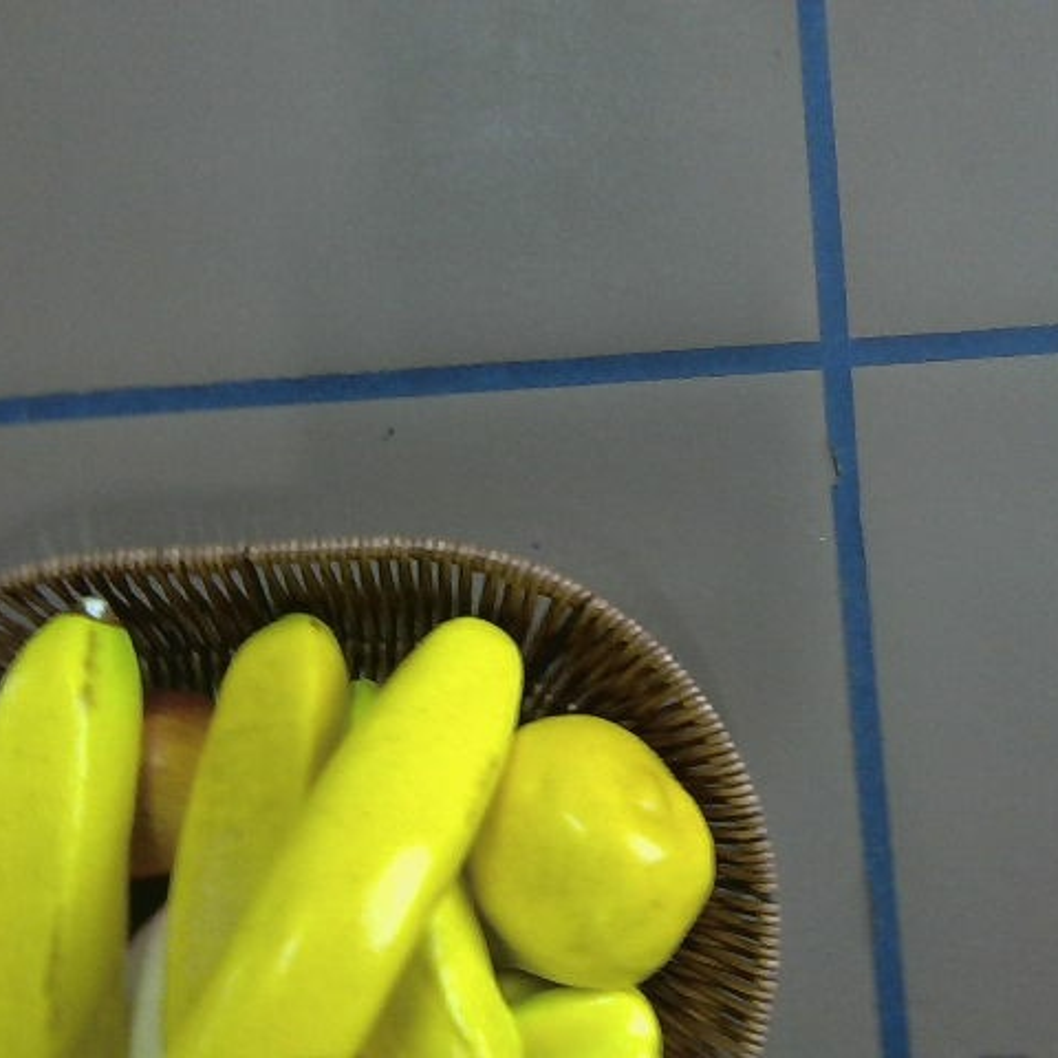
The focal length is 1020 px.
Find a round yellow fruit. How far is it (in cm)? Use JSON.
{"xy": [591, 865], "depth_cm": 27.5}
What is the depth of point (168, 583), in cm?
32.0
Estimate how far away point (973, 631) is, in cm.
35.4
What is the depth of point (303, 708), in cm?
29.0
